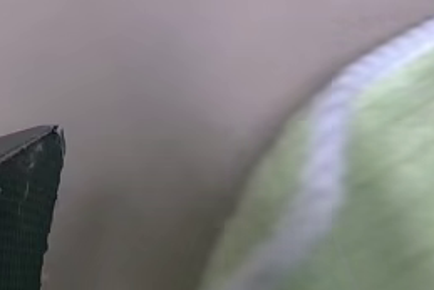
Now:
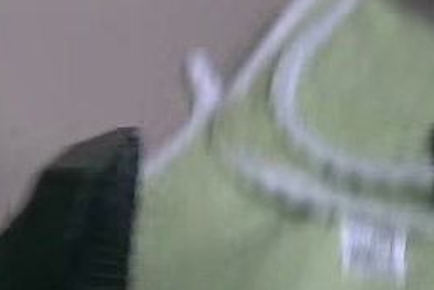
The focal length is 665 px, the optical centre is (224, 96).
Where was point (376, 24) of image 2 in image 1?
out of view
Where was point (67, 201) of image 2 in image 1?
on the gripper
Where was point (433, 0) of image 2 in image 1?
out of view
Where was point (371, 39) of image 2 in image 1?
out of view
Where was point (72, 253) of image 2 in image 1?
on the gripper
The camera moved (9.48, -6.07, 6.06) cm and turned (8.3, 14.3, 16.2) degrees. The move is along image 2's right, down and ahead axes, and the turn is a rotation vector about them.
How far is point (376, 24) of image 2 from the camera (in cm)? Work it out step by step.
Same point in image 1: out of view, so can't triangulate
Depth ~ 35.0 cm
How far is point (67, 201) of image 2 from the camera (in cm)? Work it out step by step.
Same point in image 1: it moves with the camera, so can't triangulate
Depth ~ 7.3 cm
